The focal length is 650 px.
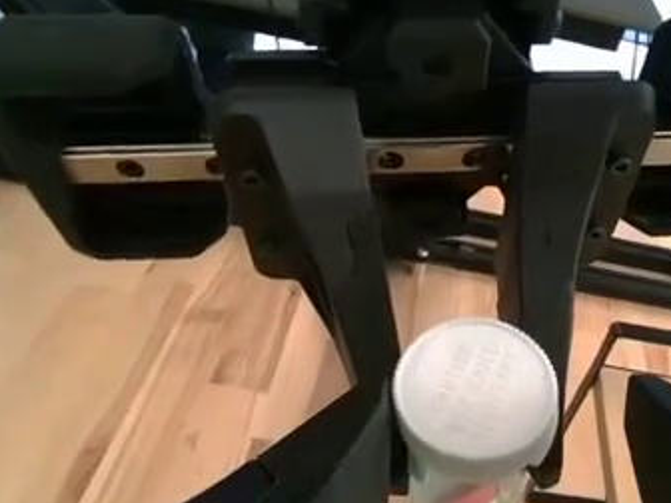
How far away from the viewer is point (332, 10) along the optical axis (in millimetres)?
149

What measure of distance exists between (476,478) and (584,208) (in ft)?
0.219

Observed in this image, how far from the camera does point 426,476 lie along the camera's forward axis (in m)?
0.099

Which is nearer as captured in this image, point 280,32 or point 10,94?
point 10,94

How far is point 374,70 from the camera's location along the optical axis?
14.6 centimetres

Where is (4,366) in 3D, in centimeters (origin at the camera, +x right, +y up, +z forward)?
(-22.6, -8.2, 49.6)

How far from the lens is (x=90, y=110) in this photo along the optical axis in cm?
14.7

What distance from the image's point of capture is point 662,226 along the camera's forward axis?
0.554ft

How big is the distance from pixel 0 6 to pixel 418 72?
499 mm

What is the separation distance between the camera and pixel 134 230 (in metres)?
0.181

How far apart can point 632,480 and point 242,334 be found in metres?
0.329

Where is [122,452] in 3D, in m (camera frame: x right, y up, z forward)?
(-0.137, -0.132, 0.449)

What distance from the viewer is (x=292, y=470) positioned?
73 mm

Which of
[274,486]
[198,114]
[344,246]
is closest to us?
[274,486]

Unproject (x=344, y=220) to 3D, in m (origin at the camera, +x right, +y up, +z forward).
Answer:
(0.002, 0.006, 0.131)

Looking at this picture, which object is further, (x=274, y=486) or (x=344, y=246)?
(x=344, y=246)

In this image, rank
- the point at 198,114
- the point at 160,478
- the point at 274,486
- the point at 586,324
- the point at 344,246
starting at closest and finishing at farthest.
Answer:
the point at 274,486, the point at 344,246, the point at 198,114, the point at 160,478, the point at 586,324

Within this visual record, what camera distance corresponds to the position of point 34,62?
5.47 inches

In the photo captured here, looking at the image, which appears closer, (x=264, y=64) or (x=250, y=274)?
(x=264, y=64)

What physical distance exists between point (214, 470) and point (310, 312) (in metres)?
0.159

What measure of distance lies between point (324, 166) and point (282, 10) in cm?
78.7

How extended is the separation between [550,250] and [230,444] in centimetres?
36.9

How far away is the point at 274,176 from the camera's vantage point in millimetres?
137
